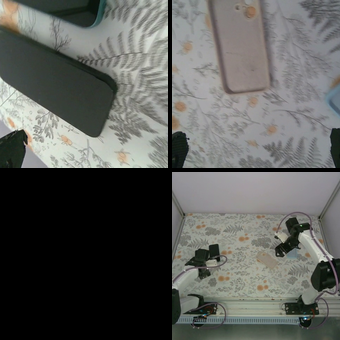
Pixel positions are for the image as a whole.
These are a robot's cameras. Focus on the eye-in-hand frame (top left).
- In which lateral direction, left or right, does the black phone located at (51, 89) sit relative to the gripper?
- Left
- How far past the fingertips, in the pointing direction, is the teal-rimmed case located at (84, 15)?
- ~1.4 in
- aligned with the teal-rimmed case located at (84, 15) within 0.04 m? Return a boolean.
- False
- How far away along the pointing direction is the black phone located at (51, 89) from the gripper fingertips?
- ~2.5 in
